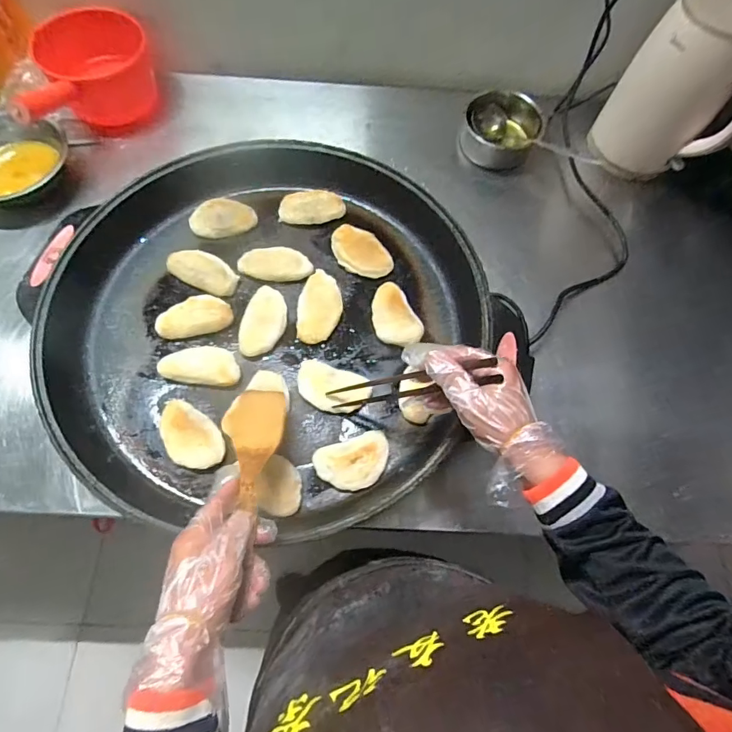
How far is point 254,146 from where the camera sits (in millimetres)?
652

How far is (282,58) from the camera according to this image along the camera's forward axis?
867 millimetres

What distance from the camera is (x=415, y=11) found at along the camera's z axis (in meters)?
0.779

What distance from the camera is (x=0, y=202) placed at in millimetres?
711

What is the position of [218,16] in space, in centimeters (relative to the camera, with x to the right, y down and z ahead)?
(-27.0, -64.1, 81.9)

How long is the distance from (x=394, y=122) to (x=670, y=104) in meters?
0.441

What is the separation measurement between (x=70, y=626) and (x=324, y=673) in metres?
1.238

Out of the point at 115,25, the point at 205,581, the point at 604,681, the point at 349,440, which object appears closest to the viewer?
the point at 604,681

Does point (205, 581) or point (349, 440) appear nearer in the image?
point (205, 581)

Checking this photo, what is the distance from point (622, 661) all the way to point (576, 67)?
0.880 meters

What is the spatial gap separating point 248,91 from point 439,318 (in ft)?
1.870

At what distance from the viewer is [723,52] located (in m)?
0.616

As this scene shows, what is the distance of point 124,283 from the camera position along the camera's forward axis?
61.6cm

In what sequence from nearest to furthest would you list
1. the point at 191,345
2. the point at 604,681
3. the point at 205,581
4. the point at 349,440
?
the point at 604,681 < the point at 205,581 < the point at 349,440 < the point at 191,345

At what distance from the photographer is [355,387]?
1.823 feet

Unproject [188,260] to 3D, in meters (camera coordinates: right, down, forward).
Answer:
(-0.242, -0.144, 0.608)

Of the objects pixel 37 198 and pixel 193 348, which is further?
pixel 37 198

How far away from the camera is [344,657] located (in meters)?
0.313

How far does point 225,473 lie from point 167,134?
641 mm

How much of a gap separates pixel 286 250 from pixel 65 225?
0.963 ft

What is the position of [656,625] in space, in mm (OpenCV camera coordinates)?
(208, 186, 320)

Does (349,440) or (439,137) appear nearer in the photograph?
(349,440)

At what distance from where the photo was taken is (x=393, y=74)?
0.860 m
